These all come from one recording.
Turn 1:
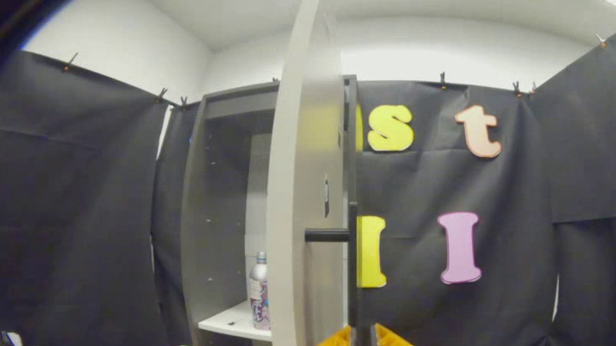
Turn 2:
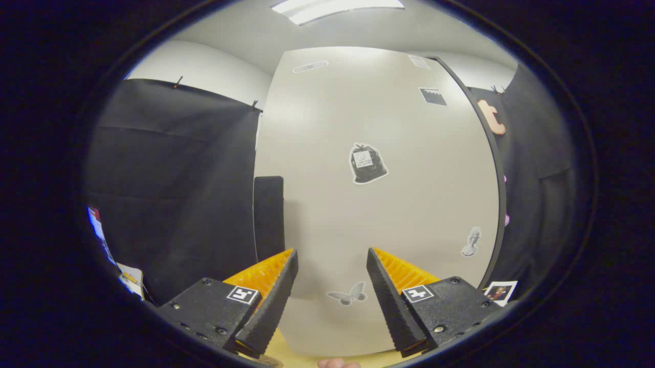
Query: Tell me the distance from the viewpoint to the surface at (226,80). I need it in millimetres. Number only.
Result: 1178
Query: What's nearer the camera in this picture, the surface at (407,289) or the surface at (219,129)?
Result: surface at (407,289)
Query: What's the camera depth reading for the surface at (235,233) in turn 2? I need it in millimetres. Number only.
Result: 740
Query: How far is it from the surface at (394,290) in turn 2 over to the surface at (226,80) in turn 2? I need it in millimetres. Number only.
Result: 2141
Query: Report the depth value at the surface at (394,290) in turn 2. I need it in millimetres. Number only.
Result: 78
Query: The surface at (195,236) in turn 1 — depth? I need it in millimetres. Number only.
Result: 552
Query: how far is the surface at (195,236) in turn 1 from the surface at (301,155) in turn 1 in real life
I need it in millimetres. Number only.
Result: 498
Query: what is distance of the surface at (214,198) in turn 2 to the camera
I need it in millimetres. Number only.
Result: 693
